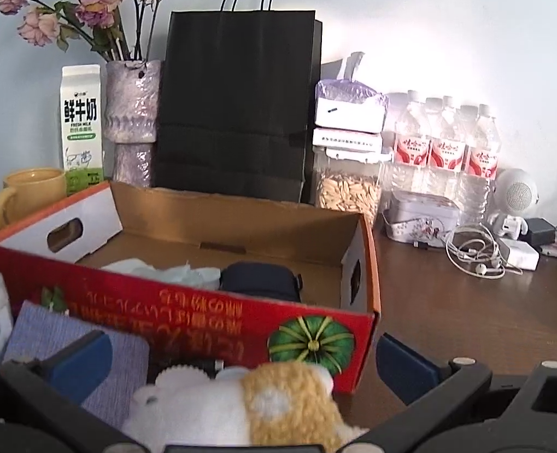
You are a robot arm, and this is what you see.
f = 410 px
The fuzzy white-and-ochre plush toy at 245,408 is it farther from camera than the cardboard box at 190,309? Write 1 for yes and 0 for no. 0
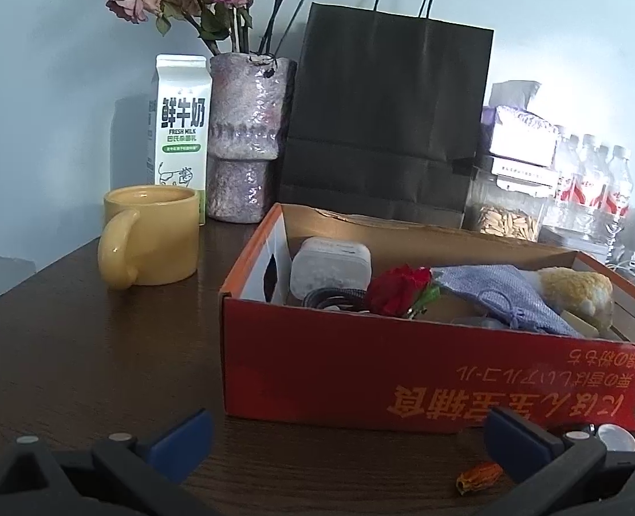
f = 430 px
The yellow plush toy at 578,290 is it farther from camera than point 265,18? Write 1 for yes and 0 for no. 0
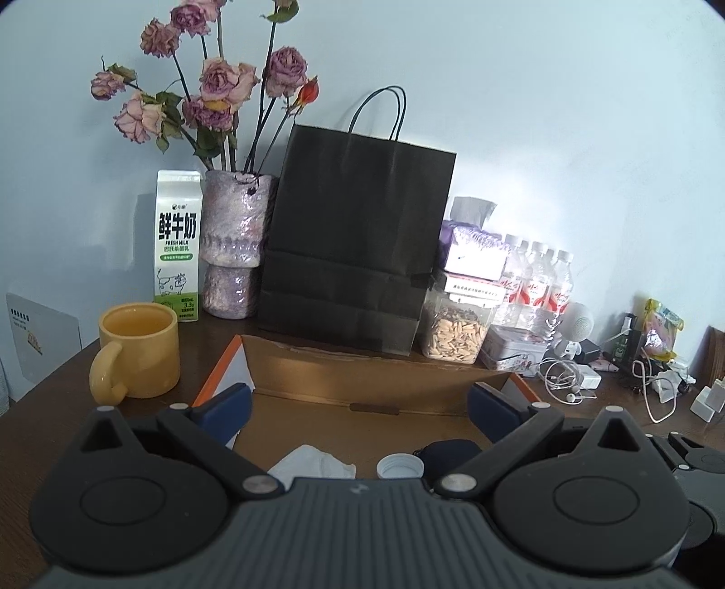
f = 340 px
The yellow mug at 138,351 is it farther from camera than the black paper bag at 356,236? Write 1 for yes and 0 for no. 0
